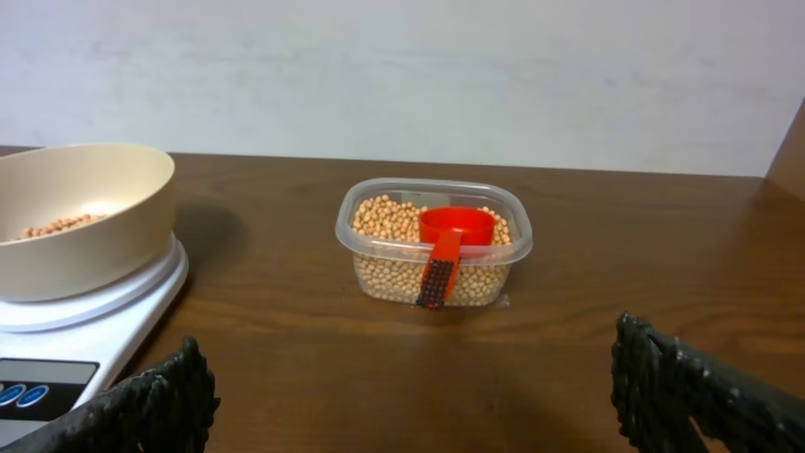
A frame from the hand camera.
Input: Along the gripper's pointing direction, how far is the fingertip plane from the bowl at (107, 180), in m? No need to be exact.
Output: Roughly 0.28 m ahead of the tips.
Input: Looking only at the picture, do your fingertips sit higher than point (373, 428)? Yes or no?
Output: Yes.
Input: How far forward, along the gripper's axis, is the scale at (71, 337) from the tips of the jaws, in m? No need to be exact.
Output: 0.15 m along the approach axis.
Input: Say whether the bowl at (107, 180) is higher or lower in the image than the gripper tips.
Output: In the image, the bowl at (107, 180) appears higher than the gripper tips.
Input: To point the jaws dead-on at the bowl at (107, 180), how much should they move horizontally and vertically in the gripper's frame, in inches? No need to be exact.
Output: Aligning the claw with the bowl at (107, 180) in the tool frame takes 11 in to the left and 2 in down.
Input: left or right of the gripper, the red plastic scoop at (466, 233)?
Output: Pretty sure it's right.
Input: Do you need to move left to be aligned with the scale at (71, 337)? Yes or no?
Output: yes
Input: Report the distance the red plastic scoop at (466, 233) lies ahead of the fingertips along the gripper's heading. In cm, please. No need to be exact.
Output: 22 cm in the pointing direction.
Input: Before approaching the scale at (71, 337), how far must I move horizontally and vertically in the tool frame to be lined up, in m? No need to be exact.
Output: In the tool frame, pointing the fingers straight at the scale at (71, 337) calls for a shift of 0.23 m to the left and 0.12 m down.
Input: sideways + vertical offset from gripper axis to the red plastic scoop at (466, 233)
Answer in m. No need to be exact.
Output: The alignment correction needed for the red plastic scoop at (466, 233) in the tool frame is 0.05 m to the right and 0.07 m down.
